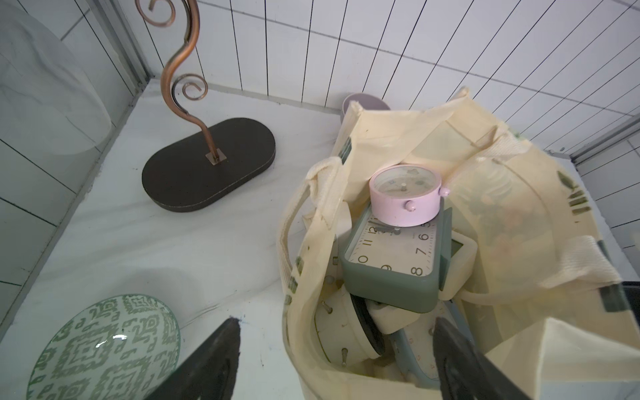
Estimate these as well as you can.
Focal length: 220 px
### What's the pink clock located at <405, 189>'s width (centimetres)? Digits only.
8.2

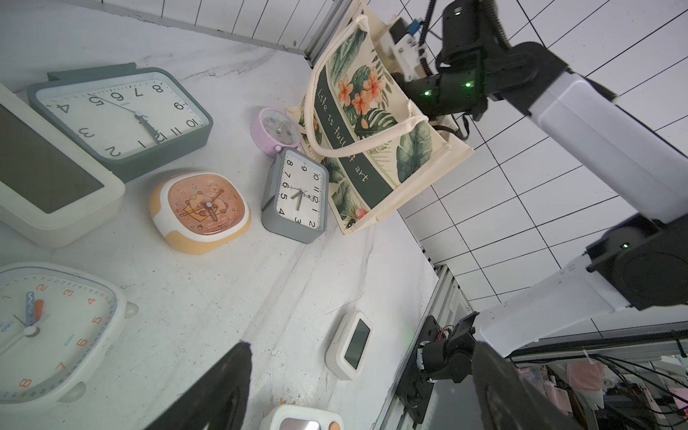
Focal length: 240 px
### What's the grey square analogue alarm clock located at <295, 197>'s width (centimetres)? Digits only.
10.8

